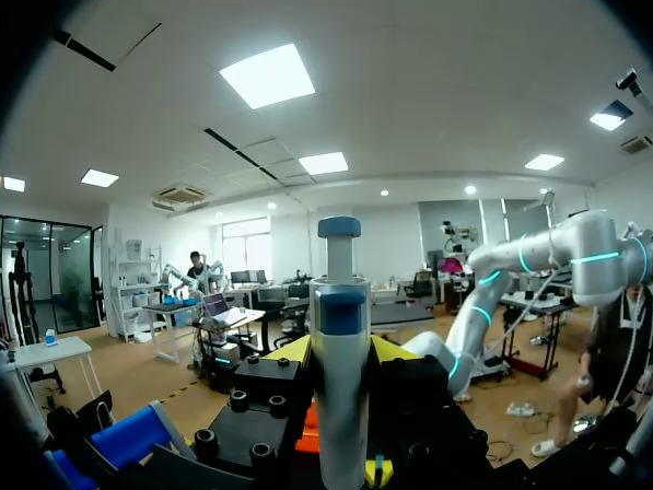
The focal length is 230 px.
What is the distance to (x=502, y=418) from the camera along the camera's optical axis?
0.956m

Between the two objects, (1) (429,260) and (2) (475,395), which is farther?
(1) (429,260)

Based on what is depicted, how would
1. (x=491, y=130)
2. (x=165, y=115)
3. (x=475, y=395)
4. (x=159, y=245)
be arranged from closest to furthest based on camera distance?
(x=475, y=395)
(x=165, y=115)
(x=491, y=130)
(x=159, y=245)

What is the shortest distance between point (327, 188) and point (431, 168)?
1.844 m

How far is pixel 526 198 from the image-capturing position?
443.4 centimetres

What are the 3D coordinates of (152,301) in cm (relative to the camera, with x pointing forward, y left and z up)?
(361.9, 352.4, -109.2)

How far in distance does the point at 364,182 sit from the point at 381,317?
2.547m

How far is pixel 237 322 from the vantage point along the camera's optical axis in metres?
1.959

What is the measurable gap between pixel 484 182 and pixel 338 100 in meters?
3.320

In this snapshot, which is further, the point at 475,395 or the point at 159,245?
the point at 159,245

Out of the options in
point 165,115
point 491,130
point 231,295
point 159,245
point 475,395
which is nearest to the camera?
point 475,395

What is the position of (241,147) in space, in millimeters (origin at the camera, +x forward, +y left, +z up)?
(2466, 1025, 1165)

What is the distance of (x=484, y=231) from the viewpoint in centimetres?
477.9

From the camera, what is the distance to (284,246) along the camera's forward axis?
5.596m

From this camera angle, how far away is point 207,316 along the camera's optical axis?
2086 millimetres

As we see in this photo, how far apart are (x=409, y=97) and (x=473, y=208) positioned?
4304 millimetres

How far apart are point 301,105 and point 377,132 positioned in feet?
3.240

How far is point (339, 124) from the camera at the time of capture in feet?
7.273

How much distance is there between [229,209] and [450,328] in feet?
15.959

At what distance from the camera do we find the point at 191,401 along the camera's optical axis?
1555 millimetres

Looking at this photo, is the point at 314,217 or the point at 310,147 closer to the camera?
the point at 310,147

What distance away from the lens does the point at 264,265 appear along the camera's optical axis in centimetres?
574.0

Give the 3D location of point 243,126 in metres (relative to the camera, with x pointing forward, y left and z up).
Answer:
(2.051, 0.862, 1.213)
